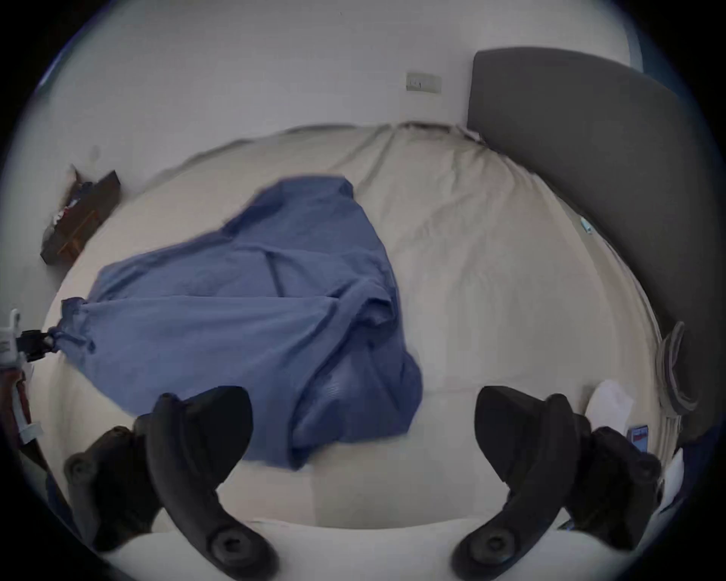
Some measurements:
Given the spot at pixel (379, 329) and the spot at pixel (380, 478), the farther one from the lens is the spot at pixel (379, 329).
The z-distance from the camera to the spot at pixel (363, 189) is 38.2 centimeters.
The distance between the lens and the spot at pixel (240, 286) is 22.0 centimeters.
